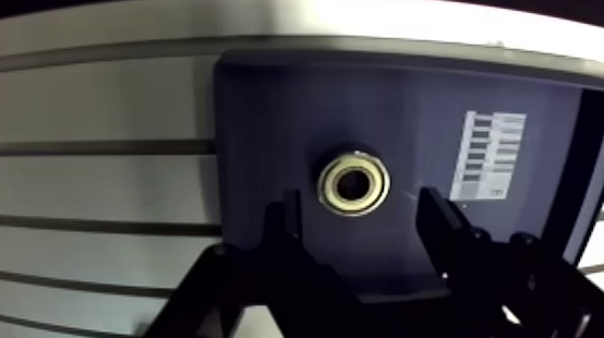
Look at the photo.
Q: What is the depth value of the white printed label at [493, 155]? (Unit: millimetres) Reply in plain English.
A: About 203mm from the camera.
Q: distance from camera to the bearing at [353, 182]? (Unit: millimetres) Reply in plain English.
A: About 202mm from the camera.
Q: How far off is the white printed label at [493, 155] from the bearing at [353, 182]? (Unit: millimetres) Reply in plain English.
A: Approximately 76mm.
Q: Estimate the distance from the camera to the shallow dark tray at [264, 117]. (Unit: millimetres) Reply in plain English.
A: 189mm, roughly.
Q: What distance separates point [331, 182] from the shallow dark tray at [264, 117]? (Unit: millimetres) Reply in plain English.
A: Close to 43mm.
